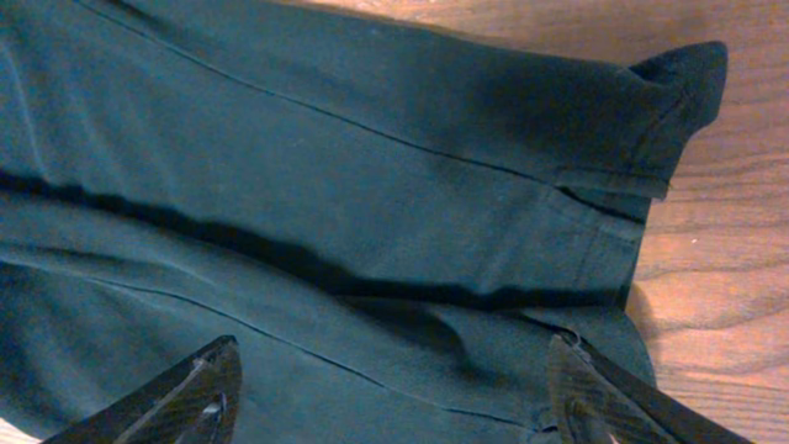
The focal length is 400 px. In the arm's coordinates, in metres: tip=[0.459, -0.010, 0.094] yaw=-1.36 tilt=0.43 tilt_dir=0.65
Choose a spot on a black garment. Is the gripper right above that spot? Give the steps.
Black garment: at (423, 170)
Where the gripper would land: (431, 282)
Gap right in the image: about -0.005 m
Gap up in the image: about 0.055 m
Image right, in the arm's axes = (cos(yaw), sin(yaw)) = (cos(-1.36), sin(-1.36)) = (0.209, -0.978)
Image up, in the arm's axes = (-sin(yaw), cos(yaw)) = (0.978, 0.209)
Move = gap right * image right + gap up * image up = -0.005 * (0.209, -0.978) + 0.055 * (0.978, 0.209) = (0.053, 0.016) m
Goal = tip + move = (0.459, -0.010) + (0.053, 0.016) = (0.512, 0.006) m
Distance to move = sqrt(0.053^2 + 0.016^2) = 0.055 m
Lined up (within 0.02 m)? 0.055 >= 0.02, so no
